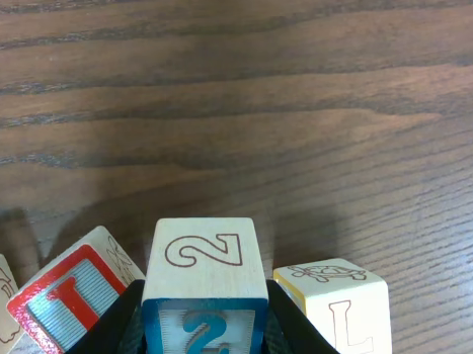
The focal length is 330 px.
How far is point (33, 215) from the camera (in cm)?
12.1
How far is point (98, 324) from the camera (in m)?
0.067
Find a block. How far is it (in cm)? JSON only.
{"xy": [206, 293], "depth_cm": 7.6}
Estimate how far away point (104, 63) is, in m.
0.123
